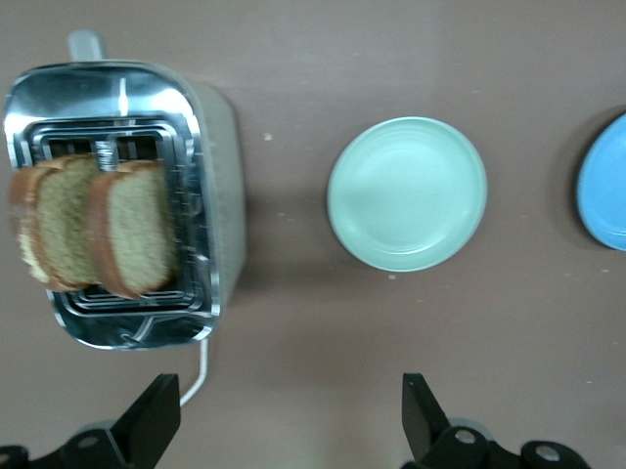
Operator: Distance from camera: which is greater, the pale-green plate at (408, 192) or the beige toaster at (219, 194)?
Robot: The pale-green plate sits farther back.
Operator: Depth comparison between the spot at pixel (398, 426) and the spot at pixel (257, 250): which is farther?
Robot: The spot at pixel (398, 426) is the farther one.
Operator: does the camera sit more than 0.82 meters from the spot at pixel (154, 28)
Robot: No
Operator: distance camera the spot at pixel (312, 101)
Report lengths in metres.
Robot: Maybe 0.465 meters.
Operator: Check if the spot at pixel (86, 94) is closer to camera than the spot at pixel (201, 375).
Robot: Yes
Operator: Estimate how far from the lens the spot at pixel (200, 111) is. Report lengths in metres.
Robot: Maybe 0.306 meters.
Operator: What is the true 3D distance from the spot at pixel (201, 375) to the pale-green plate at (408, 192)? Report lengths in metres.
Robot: It comes to 0.401 meters.
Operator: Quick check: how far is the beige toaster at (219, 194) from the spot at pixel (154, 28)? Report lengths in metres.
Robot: It comes to 0.244 meters.
